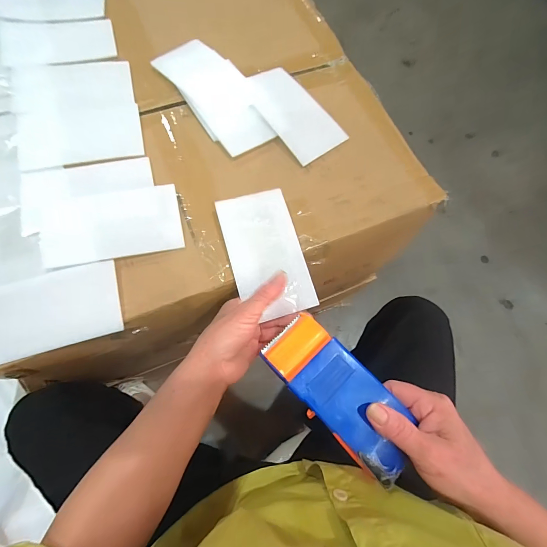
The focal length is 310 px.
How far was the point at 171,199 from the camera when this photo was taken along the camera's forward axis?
37.0 centimetres

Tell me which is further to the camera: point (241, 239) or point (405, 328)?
point (405, 328)

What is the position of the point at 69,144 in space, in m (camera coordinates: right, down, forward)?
(-0.254, -0.161, 0.393)

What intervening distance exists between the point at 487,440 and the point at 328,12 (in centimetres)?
168.5

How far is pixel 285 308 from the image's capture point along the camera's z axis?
336 mm

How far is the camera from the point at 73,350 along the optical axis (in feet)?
1.069

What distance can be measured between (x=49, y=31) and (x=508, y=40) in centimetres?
189.8

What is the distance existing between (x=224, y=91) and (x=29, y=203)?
27.4cm

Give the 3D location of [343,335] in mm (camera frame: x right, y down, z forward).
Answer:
(191, 169, 856)

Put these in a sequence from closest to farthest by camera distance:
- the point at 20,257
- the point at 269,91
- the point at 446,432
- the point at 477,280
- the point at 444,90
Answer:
the point at 446,432 → the point at 20,257 → the point at 269,91 → the point at 477,280 → the point at 444,90

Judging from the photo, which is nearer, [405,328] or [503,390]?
[405,328]

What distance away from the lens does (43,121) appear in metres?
0.395

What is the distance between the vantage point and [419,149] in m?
1.144

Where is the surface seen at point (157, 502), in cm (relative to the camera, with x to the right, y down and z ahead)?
(-9.5, 18.7, 25.6)

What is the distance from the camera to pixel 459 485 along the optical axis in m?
0.226

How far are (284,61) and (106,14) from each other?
0.274m

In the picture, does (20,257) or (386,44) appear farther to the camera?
(386,44)

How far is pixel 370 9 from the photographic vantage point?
1.359m

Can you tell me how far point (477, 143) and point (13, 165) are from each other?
4.203 feet

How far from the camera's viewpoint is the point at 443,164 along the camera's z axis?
1.135 meters

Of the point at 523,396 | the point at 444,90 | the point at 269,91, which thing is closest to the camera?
the point at 269,91

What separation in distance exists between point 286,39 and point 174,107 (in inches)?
8.57

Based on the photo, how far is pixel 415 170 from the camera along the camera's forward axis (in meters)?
0.405
